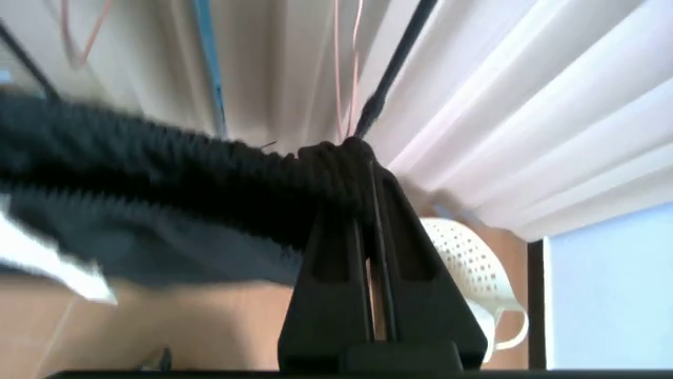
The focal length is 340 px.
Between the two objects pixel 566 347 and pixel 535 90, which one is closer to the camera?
pixel 535 90

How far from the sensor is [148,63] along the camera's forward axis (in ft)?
3.20

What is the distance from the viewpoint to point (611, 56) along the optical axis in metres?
0.64

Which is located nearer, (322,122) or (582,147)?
(582,147)

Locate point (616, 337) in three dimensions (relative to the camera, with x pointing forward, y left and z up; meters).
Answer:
(1.062, -0.877, -0.462)

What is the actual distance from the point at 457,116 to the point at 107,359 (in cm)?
128.9

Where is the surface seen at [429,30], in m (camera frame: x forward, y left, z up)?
(0.747, -0.204, 0.350)

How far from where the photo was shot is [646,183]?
995mm

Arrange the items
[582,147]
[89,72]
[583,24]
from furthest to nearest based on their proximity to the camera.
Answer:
[89,72], [582,147], [583,24]

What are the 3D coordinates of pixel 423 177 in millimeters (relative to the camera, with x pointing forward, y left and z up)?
(1245, -316, 45)

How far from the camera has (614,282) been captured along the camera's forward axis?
111.7 cm

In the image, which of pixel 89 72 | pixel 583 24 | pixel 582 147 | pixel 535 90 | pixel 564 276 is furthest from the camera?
pixel 564 276

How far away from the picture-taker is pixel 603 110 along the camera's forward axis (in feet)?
2.51

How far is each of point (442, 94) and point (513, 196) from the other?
0.63 m

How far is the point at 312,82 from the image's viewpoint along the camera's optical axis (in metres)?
0.98

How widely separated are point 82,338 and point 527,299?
1.66 meters

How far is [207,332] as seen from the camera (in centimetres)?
115.8

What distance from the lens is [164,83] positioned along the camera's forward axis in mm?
1069

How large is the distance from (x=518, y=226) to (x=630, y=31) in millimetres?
1040

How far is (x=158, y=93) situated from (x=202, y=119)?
15.9 centimetres

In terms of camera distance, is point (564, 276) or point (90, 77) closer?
point (90, 77)

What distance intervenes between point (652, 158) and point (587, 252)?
487 mm

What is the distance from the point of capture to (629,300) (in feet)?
3.47
